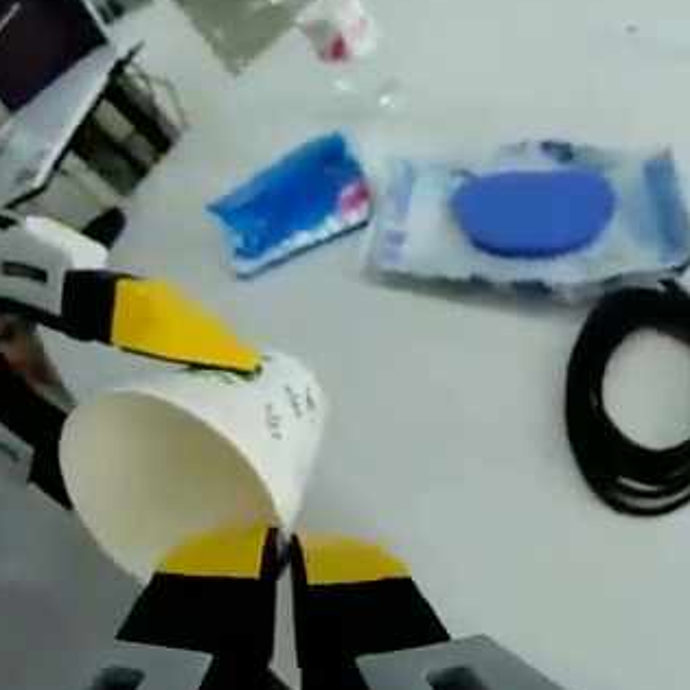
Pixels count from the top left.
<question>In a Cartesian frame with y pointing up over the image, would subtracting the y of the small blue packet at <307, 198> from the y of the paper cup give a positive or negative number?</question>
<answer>negative</answer>
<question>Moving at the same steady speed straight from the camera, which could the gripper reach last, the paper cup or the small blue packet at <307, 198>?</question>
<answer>the small blue packet</answer>
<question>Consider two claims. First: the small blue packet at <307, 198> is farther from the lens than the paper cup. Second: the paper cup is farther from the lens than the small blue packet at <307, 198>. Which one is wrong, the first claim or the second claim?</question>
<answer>the second claim</answer>
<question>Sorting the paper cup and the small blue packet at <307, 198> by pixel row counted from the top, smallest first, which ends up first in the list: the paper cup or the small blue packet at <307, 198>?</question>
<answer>the small blue packet</answer>
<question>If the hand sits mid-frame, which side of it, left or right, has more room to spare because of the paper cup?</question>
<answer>right</answer>
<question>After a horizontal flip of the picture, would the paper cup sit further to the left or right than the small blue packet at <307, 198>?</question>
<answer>right</answer>
